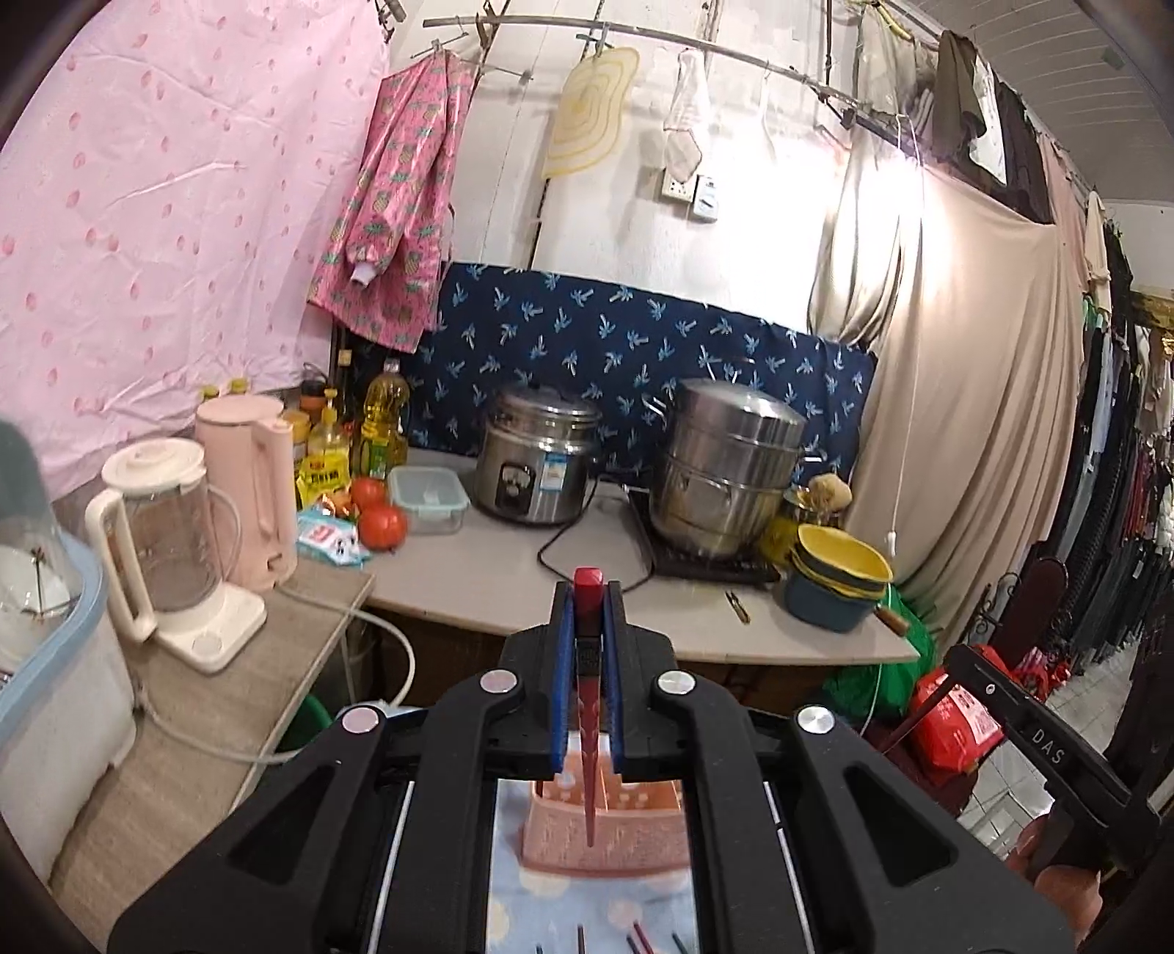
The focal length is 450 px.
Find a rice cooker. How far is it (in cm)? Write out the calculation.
Position in the image: (535, 461)
Endpoints: (482, 447), (588, 467)
Size in the image = sqrt((588 - 482)**2 + (467 - 447)**2) = 108 px
Real size ~ 21.8 cm
Distance from the camera = focal length * real size / size in the image = 450 * 21.8 / 108 = 90.8 cm
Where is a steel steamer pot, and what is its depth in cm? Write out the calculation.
Position in the image: (726, 478)
Endpoints: (705, 557), (729, 383)
Size in the image = sqrt((729 - 705)**2 + (557 - 383)**2) = 176 px
Real size ~ 33.8 cm
Distance from the camera = focal length * real size / size in the image = 450 * 33.8 / 176 = 86.4 cm
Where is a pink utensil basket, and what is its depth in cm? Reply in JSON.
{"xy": [608, 837], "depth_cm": 28.5}
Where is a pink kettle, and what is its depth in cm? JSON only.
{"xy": [253, 483], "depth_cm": 43.9}
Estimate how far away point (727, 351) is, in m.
1.076
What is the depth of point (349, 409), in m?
0.878
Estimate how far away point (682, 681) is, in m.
0.075
